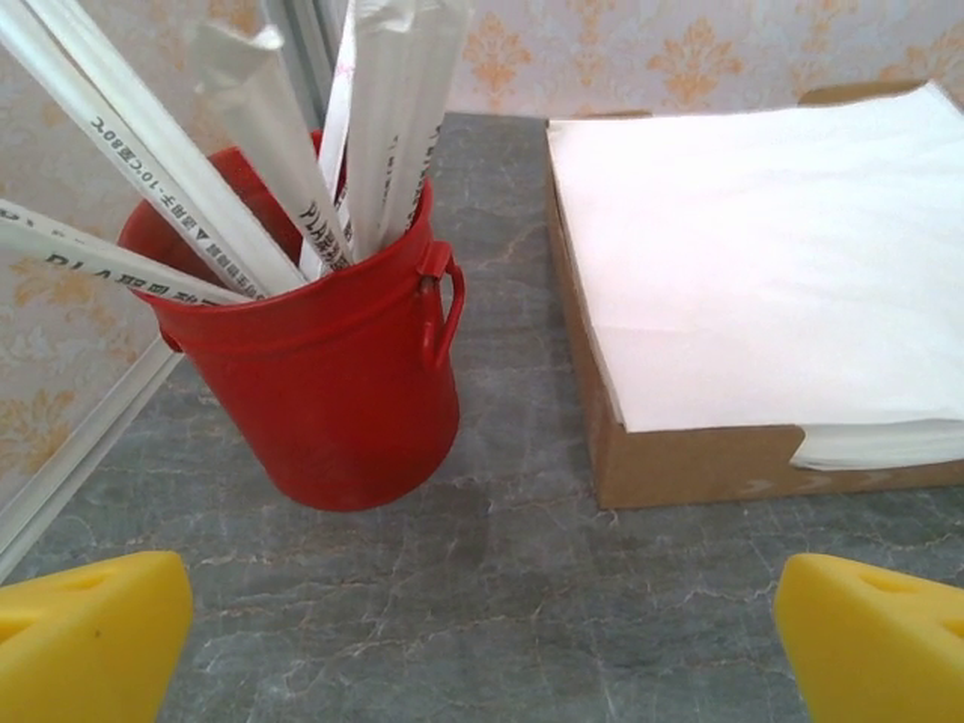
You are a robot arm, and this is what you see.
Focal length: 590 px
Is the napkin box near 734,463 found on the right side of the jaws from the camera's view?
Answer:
Yes
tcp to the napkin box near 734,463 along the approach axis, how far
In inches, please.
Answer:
3.9 inches
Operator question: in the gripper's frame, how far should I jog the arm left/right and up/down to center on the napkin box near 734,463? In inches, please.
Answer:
3.4 inches right, then 1.8 inches down
